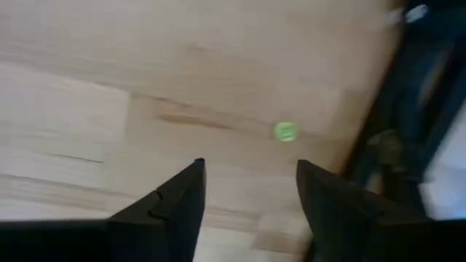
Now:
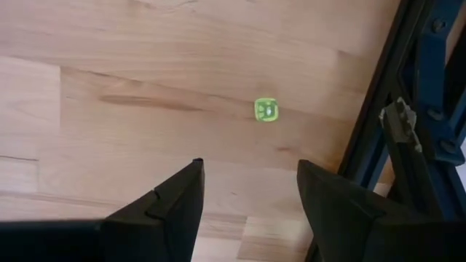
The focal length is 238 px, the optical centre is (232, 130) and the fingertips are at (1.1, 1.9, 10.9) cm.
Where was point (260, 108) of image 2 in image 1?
[280, 130]
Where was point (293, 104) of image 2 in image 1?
[306, 128]
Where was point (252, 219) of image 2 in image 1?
[264, 217]
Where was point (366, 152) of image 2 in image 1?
[360, 168]
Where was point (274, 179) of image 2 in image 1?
[285, 185]
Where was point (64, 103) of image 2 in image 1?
[129, 119]
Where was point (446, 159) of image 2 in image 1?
[416, 178]
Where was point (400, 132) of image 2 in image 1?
[387, 155]
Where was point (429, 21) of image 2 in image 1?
[409, 74]
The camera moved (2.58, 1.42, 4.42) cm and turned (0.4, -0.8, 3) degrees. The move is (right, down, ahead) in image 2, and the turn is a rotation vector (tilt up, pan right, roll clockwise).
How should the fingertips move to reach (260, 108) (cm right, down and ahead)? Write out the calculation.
Match in image 1: (280, 130)
Lens distortion: small
With the camera's turn undone = (280, 130) rotated by (-0.4, 0.8, -3) degrees = (283, 129)
Parallax in x = 283 - 260 = 23 px
Pixels from centre = 283 - 232 = 51 px
Depth = (focal length · move right - pixels from centre · move ahead) / parallax = (238 · 2.58 - 51 · 4.42) / 23 = (614.04 - 225.42) / 23 = 388.62 / 23 = 16.9 cm
Right of the camera = (x - centre x) · depth / focal length = (260 - 232) · 16.9 / 238 = 2.0 cm
Down from the camera = (y - centre y) · depth / focal length = (108 - 130) · 16.9 / 238 = -1.6 cm
From the fingertips = (right, down, depth) - fingertips = (2.0, -1.6, 16.9) - (1.1, 1.9, 10.9) = (0.9, -3.5, 6.0) cm
Between the fingers? no
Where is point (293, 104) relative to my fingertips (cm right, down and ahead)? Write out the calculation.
Match in image 1: (306, 128)
Lens distortion: small
With the camera's turn undone = (306, 128) rotated by (-0.4, 0.8, -3) degrees = (309, 126)
Parallax in y = 126 - 104 = 22 px
Pixels from centre = 126 - 130 = -4 px
Depth = (focal length · move down - pixels from centre · move ahead) / parallax = (238 · 1.42 - (-4) · 4.42) / 22 = (337.96 - (-17.68)) / 22 = 355.64 / 22 = 16.2 cm
Right of the camera = (x - centre x) · depth / focal length = (293 - 232) · 16.2 / 238 = 4.2 cm
Down from the camera = (y - centre y) · depth / focal length = (104 - 130) · 16.2 / 238 = -1.8 cm
From the fingertips = (right, down, depth) - fingertips = (4.2, -1.8, 16.2) - (1.1, 1.9, 10.9) = (3.1, -3.7, 5.3) cm
Between the fingers? no
